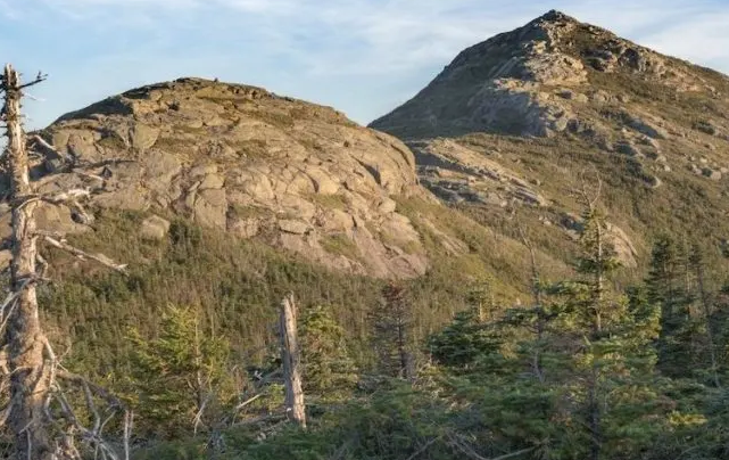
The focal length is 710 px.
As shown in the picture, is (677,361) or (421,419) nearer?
(421,419)

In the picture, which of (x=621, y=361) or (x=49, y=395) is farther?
(x=621, y=361)

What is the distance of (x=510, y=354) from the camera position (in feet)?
61.9

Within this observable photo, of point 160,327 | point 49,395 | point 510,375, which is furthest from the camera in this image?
point 160,327

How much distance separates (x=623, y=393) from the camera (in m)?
9.16

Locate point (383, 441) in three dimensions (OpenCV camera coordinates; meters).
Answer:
(0.27, 2.90, 9.54)

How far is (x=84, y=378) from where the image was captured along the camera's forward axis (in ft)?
26.4

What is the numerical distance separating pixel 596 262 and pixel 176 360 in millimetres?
17589

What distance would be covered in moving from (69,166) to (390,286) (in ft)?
112

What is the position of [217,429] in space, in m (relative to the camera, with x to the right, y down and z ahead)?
(-2.93, 4.00, 13.95)

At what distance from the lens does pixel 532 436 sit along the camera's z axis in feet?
27.9

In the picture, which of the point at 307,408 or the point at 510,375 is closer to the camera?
the point at 510,375

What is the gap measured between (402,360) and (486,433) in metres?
29.4

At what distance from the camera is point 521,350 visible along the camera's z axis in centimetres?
1139

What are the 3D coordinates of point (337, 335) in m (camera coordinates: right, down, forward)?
(-1.60, 6.23, 41.40)

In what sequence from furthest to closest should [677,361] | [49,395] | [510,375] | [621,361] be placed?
1. [677,361]
2. [510,375]
3. [621,361]
4. [49,395]

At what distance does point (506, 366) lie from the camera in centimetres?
1491

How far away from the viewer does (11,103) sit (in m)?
7.99

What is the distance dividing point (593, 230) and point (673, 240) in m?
23.7

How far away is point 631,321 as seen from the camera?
28695mm

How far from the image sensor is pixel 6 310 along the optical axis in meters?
7.92

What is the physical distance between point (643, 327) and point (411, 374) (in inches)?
409

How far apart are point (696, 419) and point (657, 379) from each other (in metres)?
1.02
